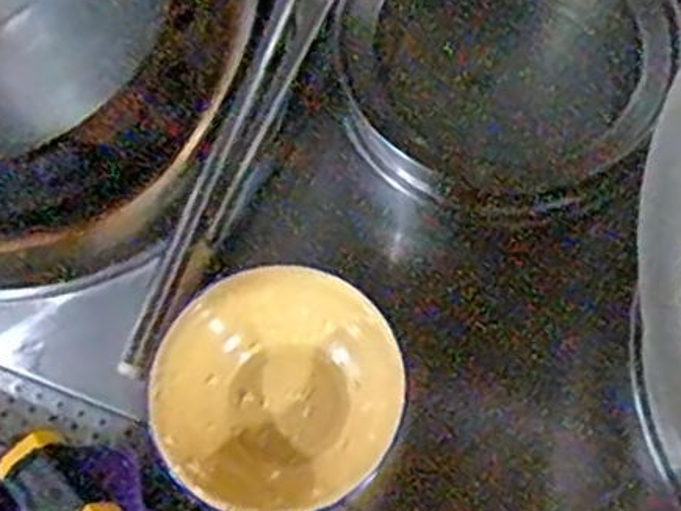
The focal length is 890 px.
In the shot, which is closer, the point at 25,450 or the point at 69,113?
the point at 25,450

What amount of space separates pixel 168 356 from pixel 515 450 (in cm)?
27.9

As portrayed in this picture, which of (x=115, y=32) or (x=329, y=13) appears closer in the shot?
(x=115, y=32)

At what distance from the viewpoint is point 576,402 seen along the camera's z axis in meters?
0.69

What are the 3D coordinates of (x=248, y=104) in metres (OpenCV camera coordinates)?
(-0.079, -0.131, 0.782)

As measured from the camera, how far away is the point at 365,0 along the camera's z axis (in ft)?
2.71

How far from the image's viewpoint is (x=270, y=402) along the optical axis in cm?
72.6

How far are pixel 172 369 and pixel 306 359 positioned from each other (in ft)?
0.35

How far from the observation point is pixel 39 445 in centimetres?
64.5

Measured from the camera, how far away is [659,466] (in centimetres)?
66.7

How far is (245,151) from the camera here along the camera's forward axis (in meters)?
0.77

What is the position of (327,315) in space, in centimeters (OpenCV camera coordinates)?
(-1.0, 5.1, 74.8)

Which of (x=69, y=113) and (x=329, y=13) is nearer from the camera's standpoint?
(x=69, y=113)

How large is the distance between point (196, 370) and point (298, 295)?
10.1 cm

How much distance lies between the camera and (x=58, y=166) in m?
0.74

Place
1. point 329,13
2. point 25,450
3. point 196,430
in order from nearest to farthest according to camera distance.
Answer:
point 25,450 → point 196,430 → point 329,13

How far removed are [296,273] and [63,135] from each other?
0.21 m

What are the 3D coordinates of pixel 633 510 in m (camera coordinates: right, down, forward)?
(0.227, 0.198, 0.671)

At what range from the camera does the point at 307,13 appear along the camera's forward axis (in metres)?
0.81

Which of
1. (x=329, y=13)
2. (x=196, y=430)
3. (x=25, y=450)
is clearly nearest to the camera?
(x=25, y=450)

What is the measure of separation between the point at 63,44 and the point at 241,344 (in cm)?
26.2

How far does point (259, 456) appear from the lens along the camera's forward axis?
0.72m

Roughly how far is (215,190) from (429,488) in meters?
0.30
